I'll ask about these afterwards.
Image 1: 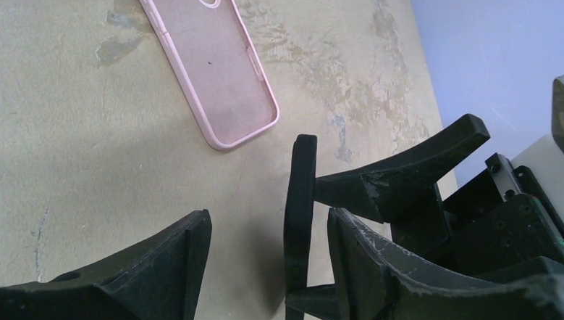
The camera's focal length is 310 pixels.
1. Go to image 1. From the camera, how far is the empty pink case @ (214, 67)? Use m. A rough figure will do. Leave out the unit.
0.25
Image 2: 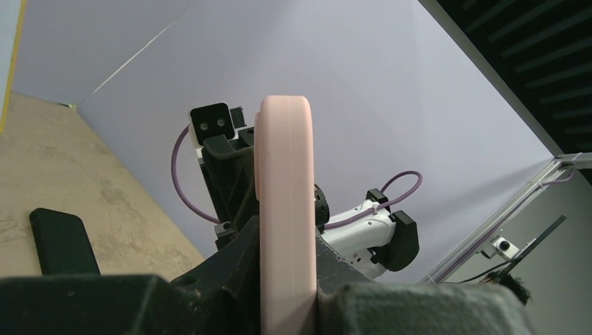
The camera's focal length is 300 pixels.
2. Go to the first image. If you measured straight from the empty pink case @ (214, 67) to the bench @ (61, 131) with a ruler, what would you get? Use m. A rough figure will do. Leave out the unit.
0.12
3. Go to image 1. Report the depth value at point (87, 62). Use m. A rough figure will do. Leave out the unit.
0.19
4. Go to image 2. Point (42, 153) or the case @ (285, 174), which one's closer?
case @ (285, 174)
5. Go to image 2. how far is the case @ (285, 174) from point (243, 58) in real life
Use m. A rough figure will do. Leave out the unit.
0.85
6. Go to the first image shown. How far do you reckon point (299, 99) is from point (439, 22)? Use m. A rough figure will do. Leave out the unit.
0.44
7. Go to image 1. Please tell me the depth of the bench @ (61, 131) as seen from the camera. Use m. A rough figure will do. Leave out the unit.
0.17
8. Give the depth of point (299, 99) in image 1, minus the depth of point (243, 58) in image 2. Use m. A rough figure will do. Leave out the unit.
-0.52
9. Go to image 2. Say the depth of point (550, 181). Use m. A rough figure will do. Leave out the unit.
0.82
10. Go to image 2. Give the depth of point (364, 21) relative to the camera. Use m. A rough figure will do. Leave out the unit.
0.84
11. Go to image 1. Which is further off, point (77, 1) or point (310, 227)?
point (77, 1)
